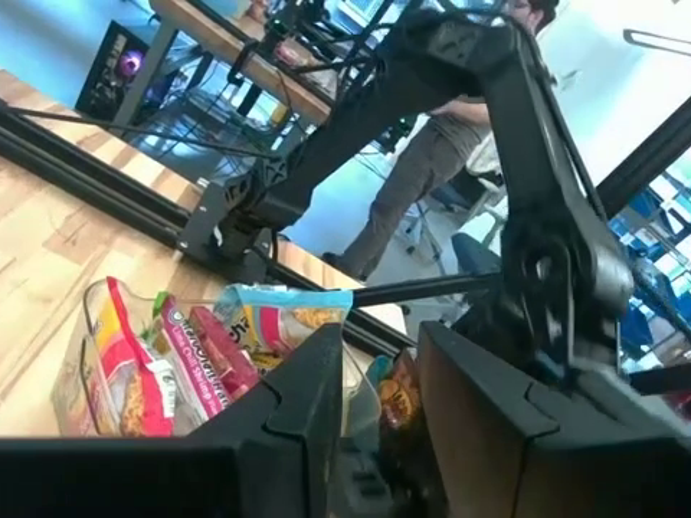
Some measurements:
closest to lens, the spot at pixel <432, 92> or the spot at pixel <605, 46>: spot at pixel <432, 92>
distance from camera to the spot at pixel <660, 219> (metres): 3.85
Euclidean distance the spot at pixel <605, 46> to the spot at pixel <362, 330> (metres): 4.21
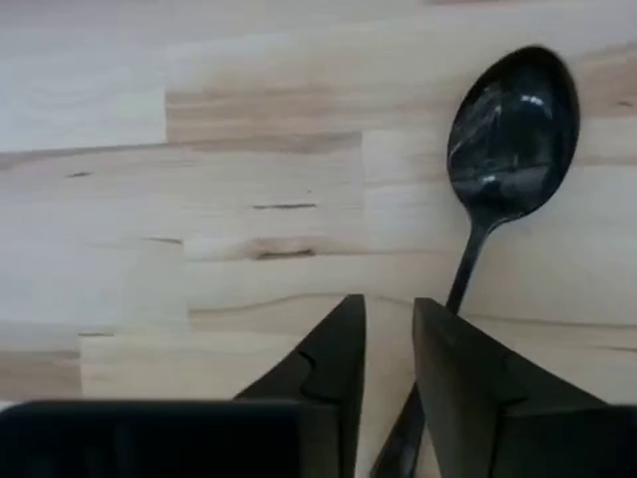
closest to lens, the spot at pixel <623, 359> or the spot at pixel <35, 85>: spot at pixel <623, 359>
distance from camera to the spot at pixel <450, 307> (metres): 0.17
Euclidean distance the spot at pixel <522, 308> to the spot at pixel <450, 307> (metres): 0.03
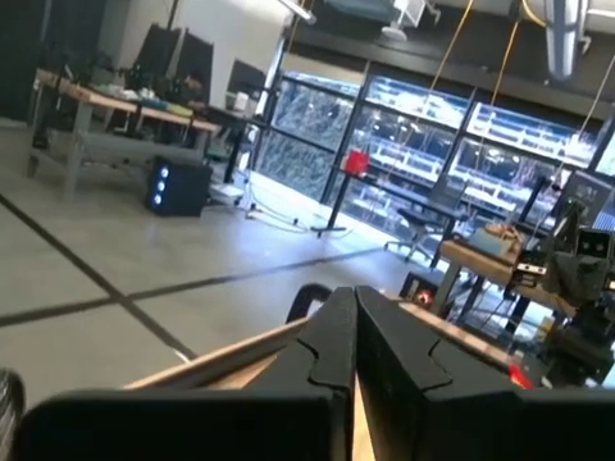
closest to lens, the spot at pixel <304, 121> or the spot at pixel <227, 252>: spot at pixel <227, 252>
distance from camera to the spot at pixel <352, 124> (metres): 5.13
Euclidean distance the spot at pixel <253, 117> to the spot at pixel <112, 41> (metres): 1.98
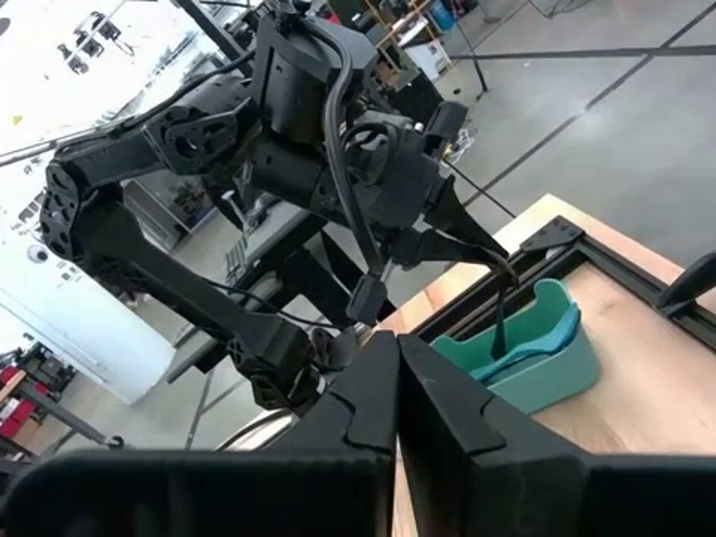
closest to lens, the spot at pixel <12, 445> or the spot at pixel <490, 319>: spot at pixel <490, 319>
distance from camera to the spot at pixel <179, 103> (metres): 0.36
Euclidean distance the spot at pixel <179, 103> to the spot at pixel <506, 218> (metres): 2.34
